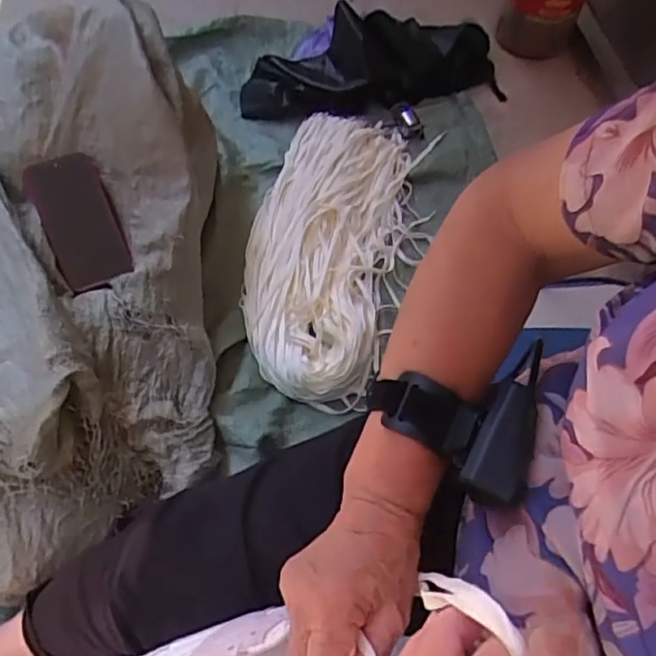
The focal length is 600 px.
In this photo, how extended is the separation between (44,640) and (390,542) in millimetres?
418

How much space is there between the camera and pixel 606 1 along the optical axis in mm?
998

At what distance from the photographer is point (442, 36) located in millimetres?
1184

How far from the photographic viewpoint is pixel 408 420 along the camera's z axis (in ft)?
1.130

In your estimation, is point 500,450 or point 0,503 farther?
point 0,503

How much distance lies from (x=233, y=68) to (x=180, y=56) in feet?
0.341

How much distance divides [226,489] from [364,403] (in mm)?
394

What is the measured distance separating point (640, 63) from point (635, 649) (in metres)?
1.160

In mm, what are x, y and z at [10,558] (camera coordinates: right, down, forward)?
(-328, 239, 626)

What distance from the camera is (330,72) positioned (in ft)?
3.837

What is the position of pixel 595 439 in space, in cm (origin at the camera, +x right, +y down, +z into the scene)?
(11.7, 4.9, 26.3)

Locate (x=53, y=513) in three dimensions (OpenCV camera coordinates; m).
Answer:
(-0.296, 0.200, 0.652)

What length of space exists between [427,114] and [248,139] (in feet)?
1.124

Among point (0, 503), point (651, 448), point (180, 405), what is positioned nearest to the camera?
point (651, 448)

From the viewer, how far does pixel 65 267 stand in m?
0.747

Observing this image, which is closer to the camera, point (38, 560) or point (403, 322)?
point (403, 322)

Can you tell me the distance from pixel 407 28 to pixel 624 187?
3.244 feet

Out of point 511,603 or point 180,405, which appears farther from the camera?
point 180,405

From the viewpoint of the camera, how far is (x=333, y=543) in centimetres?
34.3

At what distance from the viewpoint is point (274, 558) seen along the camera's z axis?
1.354ft

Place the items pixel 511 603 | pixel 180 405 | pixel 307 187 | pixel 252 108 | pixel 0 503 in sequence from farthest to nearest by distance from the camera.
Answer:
pixel 252 108, pixel 307 187, pixel 180 405, pixel 0 503, pixel 511 603

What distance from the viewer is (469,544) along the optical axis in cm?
38.4

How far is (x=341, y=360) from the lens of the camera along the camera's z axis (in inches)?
32.18
